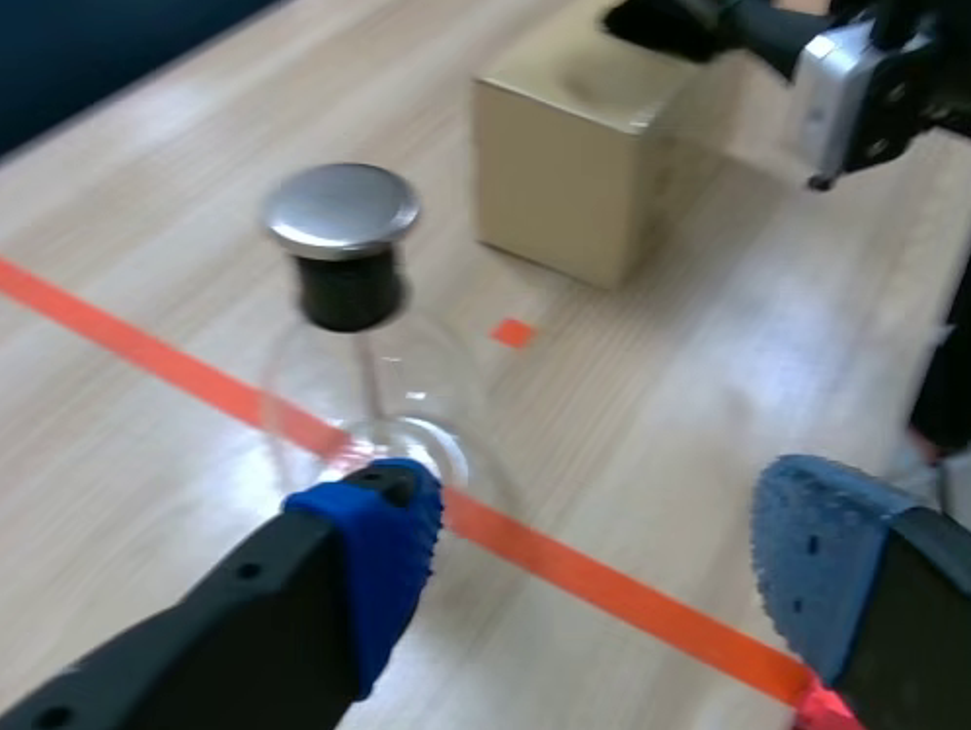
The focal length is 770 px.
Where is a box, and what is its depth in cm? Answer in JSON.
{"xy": [601, 133], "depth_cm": 37.9}
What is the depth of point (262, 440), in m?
0.383
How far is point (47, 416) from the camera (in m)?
0.389
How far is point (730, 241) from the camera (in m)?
0.479
